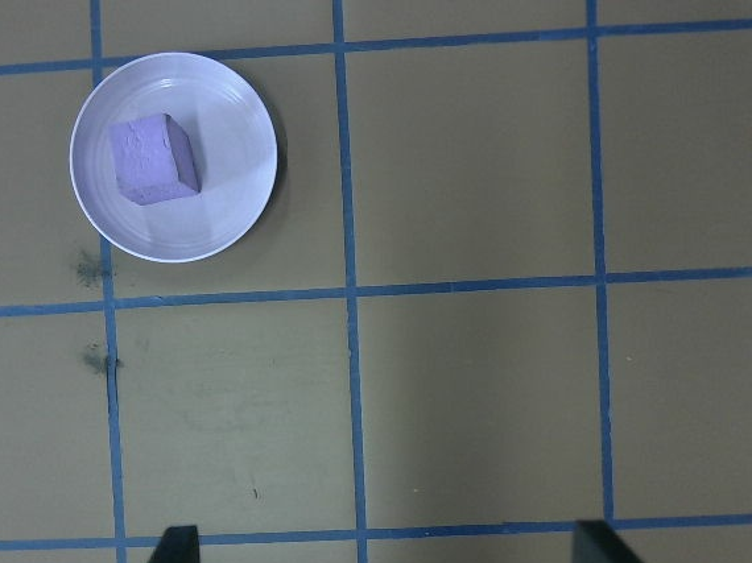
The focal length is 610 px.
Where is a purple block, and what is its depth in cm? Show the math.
Pixel: (152, 150)
Endpoints: (143, 117), (162, 201)
Span in pixels = √((162 − 143)² + (201 − 117)²) = 86 px
Real span ≈ 7.6 cm
Depth = focal length × real span ÷ span in pixels = 610 × 7.6 ÷ 86 = 53.9 cm
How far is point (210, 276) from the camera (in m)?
0.603
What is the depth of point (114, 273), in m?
0.606
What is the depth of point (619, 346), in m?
0.587
